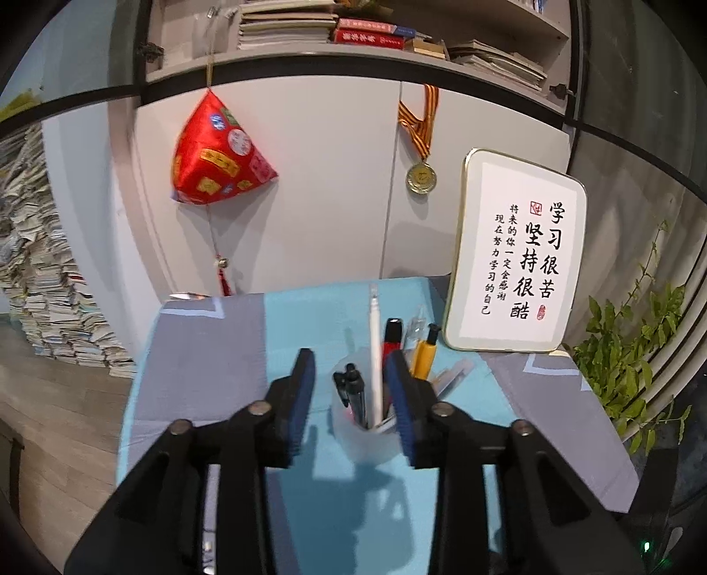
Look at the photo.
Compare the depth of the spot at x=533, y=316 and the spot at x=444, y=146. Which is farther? spot at x=444, y=146
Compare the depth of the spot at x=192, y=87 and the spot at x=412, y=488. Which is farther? spot at x=192, y=87
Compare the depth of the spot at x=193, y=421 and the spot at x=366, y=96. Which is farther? spot at x=366, y=96
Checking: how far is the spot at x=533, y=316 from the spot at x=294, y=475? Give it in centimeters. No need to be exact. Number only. 33
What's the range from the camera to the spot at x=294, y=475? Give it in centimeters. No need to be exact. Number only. 19
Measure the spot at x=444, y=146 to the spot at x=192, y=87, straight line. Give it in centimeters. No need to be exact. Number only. 52
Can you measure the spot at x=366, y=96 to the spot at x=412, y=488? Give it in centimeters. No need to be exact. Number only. 57
